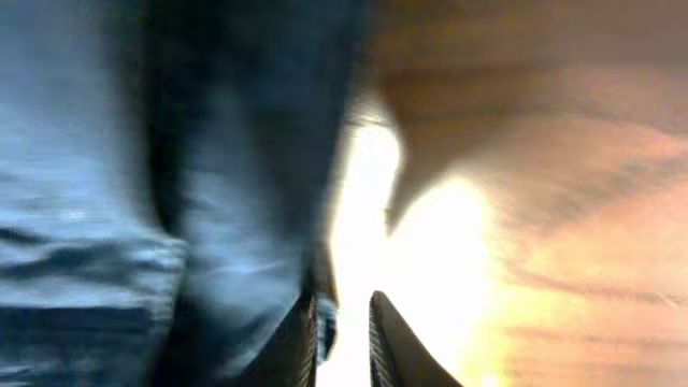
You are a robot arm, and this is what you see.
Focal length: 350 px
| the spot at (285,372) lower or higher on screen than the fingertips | lower |
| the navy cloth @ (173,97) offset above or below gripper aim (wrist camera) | 2 in up |
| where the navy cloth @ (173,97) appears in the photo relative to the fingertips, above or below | above |
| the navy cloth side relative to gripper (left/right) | left |
